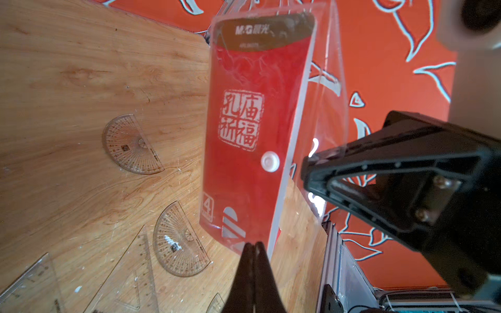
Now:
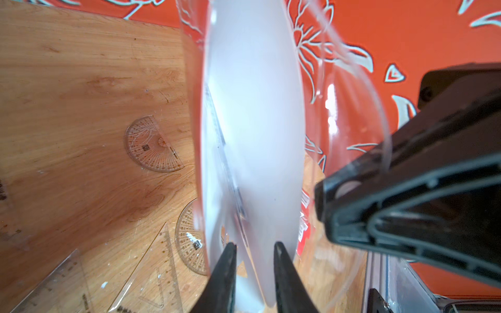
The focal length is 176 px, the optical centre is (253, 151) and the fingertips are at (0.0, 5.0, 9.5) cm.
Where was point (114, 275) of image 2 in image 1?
[89, 279]
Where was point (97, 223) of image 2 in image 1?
[71, 225]
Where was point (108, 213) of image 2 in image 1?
[83, 216]
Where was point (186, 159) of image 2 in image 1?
[166, 161]
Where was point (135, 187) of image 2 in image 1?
[113, 189]
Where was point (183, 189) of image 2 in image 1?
[162, 192]
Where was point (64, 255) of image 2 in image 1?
[33, 259]
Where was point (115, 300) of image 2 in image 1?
[89, 304]
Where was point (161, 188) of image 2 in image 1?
[140, 191]
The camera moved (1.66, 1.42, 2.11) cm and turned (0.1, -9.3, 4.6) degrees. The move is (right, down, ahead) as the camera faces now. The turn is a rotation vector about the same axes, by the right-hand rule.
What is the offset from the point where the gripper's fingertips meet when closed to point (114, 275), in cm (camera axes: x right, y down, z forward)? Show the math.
In image 1: (89, 279)
Lens distortion: small
Without the rotation = (89, 279) rotated by (-0.1, 9.3, -4.6) degrees = (145, 275)
Disparity in x = 145 - 114 = 31 px
Pixels from centre = 145 - 253 = -108 px
Depth = (focal length * move right - pixels from centre * move ahead) / disparity = (176 * 1.66 - (-108) * 2.11) / 31 = (292.16 - (-227.88)) / 31 = 520.04 / 31 = 16.8 cm
Right of the camera ≈ -13.3 cm
Down from the camera ≈ 11.2 cm
From the fingertips = (right, down, depth) - fingertips = (-13.3, 11.2, 16.8) - (0.0, 5.0, 9.5) = (-13.3, 6.2, 7.3) cm
Would closing now pinch that exact spot? no
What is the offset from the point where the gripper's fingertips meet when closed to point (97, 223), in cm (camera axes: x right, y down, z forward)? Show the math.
In image 1: (71, 225)
Lens distortion: small
Without the rotation = (71, 225) rotated by (-0.1, 9.3, -4.6) degrees = (127, 227)
Disparity in x = 127 - 97 = 30 px
Pixels from centre = 127 - 253 = -126 px
Depth = (focal length * move right - pixels from centre * move ahead) / disparity = (176 * 1.66 - (-126) * 2.11) / 30 = (292.16 - (-265.86)) / 30 = 558.02 / 30 = 18.6 cm
Right of the camera ≈ -16.5 cm
Down from the camera ≈ 7.1 cm
From the fingertips = (right, down, depth) - fingertips = (-16.5, 7.1, 18.6) - (0.0, 5.0, 9.5) = (-16.5, 2.1, 9.1) cm
Would closing now pinch that exact spot? no
